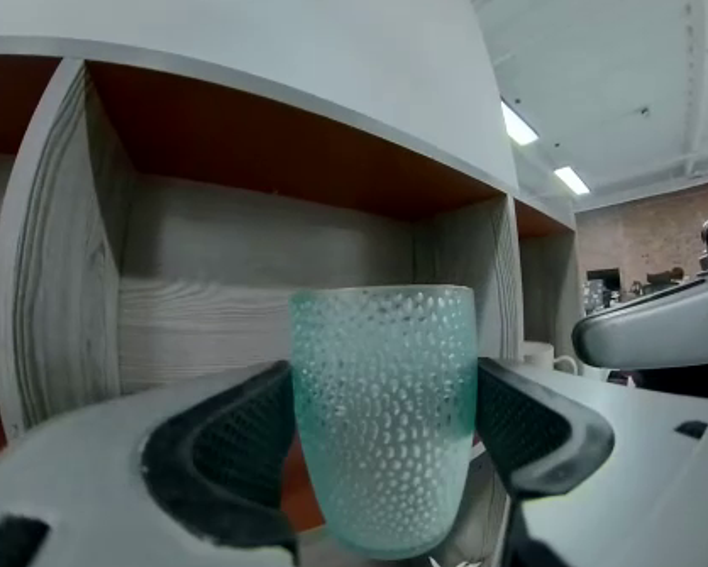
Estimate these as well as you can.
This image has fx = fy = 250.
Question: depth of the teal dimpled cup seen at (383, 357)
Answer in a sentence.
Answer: The teal dimpled cup seen at (383, 357) appears at a camera distance of 8.5cm.

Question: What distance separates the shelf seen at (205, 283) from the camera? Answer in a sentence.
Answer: Seen from the camera, the shelf seen at (205, 283) lies at a depth of 20.3cm.

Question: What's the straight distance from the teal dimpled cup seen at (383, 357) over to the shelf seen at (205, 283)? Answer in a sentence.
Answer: The straight-line distance between the teal dimpled cup seen at (383, 357) and the shelf seen at (205, 283) is 17.9cm.

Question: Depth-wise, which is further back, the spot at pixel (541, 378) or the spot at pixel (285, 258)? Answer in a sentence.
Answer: Of the spot at pixel (541, 378) and the spot at pixel (285, 258), the camera is farther from the spot at pixel (285, 258).

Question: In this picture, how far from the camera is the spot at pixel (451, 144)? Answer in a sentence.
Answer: In camera coordinates, the spot at pixel (451, 144) has a depth of 37.0cm.

